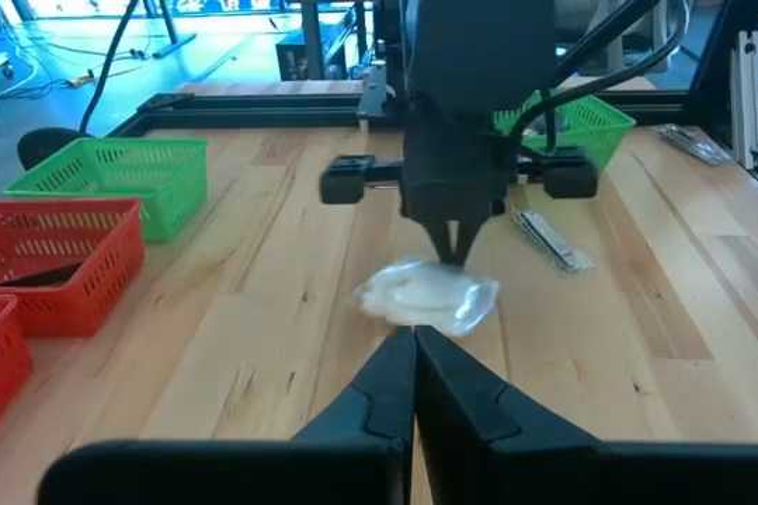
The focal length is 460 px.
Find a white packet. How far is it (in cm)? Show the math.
Position in the image: (420, 293)
Endpoints: (368, 280), (487, 312)
Size in the image = √((487 − 368)² + (312 − 280)²) = 123 px
True size ≈ 8.8 cm
Depth = focal length × true size ÷ size in the image = 460 × 8.8 ÷ 123 = 32.9 cm
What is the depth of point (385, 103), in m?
0.593
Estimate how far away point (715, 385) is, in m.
0.275
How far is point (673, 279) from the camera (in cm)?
34.8
